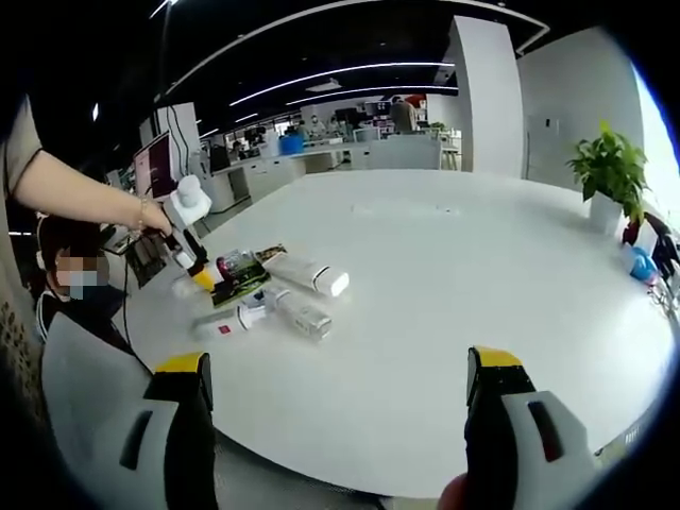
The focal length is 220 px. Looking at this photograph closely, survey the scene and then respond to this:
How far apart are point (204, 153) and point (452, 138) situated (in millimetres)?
4677

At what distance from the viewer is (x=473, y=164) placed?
6.838 ft

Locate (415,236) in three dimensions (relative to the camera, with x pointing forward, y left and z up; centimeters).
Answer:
(44.7, -16.2, 3.7)

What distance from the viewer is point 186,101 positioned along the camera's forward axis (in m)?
3.034

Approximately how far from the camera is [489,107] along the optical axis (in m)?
1.633

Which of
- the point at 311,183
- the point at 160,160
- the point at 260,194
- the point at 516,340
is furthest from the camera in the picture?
the point at 260,194

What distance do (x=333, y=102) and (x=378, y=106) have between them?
1311mm

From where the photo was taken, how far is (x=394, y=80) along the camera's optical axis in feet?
13.766

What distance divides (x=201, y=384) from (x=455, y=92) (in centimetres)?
648.5

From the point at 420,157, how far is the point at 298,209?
0.815 m

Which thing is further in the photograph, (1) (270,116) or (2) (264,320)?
(1) (270,116)

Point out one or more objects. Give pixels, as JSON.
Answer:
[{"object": "potted plant", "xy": [609, 169]}]

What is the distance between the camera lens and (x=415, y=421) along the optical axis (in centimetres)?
15.4

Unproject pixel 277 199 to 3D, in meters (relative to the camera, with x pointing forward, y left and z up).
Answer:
(0.849, 0.241, 0.217)

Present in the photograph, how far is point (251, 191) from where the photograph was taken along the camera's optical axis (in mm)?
2954

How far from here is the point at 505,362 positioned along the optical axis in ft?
0.232

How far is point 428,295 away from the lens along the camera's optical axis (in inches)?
11.68
